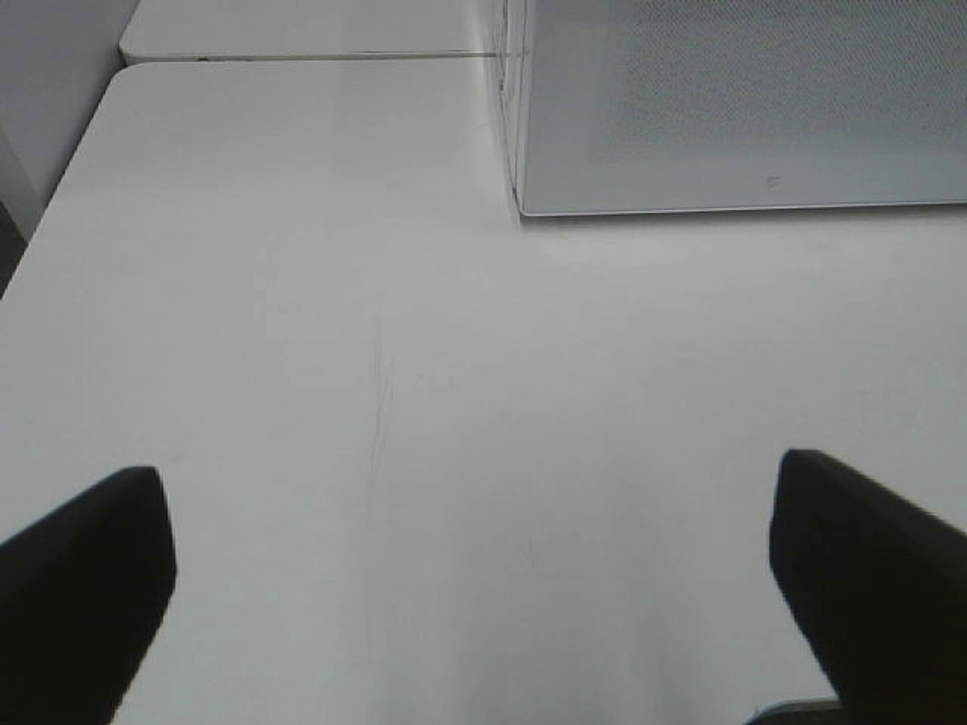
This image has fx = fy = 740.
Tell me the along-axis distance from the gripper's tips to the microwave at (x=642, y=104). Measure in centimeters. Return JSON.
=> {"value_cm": 40.4}
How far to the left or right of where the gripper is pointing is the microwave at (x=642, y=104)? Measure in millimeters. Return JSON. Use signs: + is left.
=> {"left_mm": -111}
